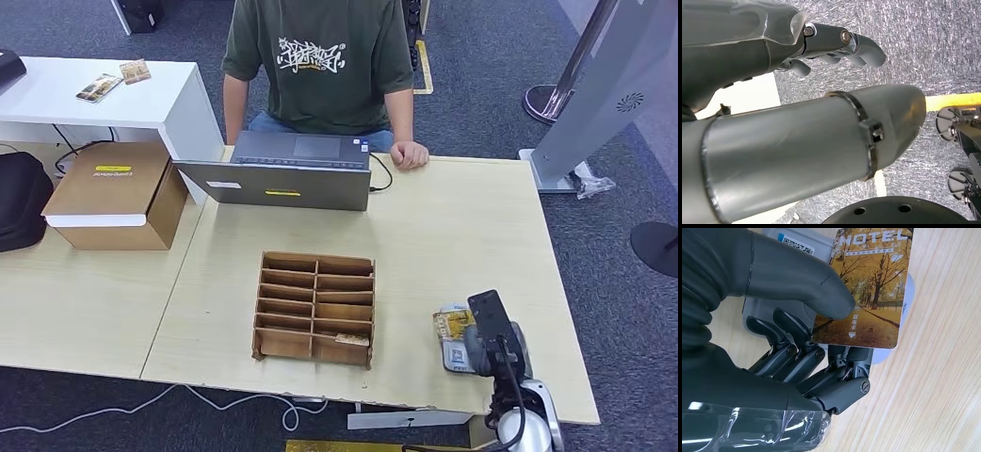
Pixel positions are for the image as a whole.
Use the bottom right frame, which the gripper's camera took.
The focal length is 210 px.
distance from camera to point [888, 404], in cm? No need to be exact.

Estimated at 22 cm.

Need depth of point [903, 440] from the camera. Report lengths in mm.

The depth is 240 mm.

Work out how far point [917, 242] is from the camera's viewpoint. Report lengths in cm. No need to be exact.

Roughly 18 cm from the viewpoint.

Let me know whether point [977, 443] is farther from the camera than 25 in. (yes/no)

no

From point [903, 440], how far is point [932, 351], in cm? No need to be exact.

I'd say 12 cm.

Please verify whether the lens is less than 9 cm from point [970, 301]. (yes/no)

no

